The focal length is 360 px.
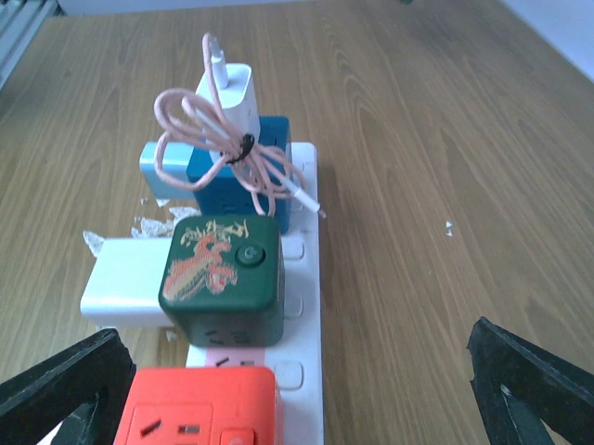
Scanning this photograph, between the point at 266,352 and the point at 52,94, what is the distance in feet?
1.34

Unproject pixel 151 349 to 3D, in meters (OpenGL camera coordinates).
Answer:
(-0.098, -0.084, -0.241)

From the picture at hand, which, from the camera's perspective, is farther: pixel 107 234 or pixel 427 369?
pixel 107 234

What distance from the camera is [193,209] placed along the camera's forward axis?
314mm

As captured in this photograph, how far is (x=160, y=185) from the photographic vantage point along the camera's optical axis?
0.26 m

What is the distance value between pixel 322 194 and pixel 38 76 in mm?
391

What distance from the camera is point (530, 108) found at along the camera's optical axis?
404mm

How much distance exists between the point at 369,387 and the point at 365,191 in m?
0.17

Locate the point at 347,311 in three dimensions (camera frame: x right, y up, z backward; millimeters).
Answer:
(35, -62, -259)

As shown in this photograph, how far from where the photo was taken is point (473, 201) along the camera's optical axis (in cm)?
32.0

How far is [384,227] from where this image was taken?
0.994 feet

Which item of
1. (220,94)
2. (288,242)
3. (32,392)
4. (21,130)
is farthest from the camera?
(21,130)

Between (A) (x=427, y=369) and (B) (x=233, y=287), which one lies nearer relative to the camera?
(B) (x=233, y=287)

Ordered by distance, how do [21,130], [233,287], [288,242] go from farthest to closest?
[21,130] → [288,242] → [233,287]

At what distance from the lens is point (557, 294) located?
266 mm

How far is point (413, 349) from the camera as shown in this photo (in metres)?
0.24

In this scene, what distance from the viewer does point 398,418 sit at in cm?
21.7

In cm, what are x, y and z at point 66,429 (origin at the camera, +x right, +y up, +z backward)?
(-5.0, -4.4, -7.7)

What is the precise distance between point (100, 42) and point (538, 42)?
60.0 centimetres

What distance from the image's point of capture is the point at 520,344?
0.08 m

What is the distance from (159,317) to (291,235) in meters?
0.10

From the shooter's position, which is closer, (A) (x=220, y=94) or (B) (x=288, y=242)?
(A) (x=220, y=94)

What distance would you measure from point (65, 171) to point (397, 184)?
1.024ft
